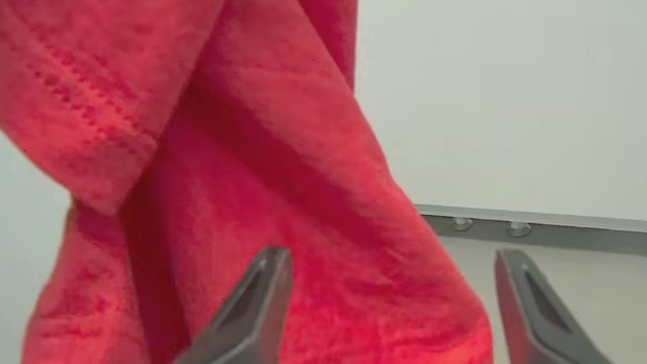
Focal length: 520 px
The distance from the camera to the surface at (525, 208) is 0.747 m.
The surface at (486, 159) sits 0.736 m from the camera.
Between the surface at (543, 208) and the surface at (319, 224), the one that comes first in depth is the surface at (319, 224).
From the viewpoint of this photo, the surface at (306, 246) is 0.139 m away.
Of the two, the surface at (524, 47) and the surface at (331, 214), the one nearest the camera is the surface at (331, 214).
